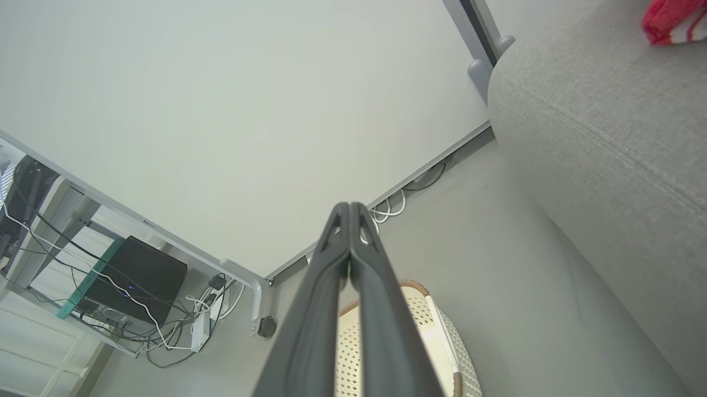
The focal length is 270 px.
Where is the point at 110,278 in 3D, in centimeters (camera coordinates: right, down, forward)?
(-133.2, 45.3, 144.0)

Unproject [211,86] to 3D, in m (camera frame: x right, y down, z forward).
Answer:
(-0.313, -0.249, 0.598)

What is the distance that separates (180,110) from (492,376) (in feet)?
2.719

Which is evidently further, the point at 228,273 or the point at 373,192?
the point at 228,273

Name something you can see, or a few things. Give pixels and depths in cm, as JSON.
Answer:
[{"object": "seat", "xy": [596, 122], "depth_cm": 21.6}]

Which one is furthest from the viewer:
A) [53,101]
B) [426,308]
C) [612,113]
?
[53,101]

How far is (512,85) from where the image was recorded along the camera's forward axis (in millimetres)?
331

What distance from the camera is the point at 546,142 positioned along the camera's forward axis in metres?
0.275

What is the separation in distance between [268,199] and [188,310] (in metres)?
1.178

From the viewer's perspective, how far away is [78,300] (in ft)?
4.278

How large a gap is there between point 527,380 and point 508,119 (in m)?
0.396

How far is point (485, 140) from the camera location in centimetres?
78.5

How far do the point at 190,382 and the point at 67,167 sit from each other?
90.8cm

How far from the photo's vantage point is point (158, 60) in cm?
55.7

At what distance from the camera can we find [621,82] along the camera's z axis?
207 millimetres

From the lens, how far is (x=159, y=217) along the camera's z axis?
79.4 centimetres

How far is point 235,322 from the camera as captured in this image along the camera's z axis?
3.619 ft

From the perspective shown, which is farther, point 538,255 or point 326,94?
point 326,94
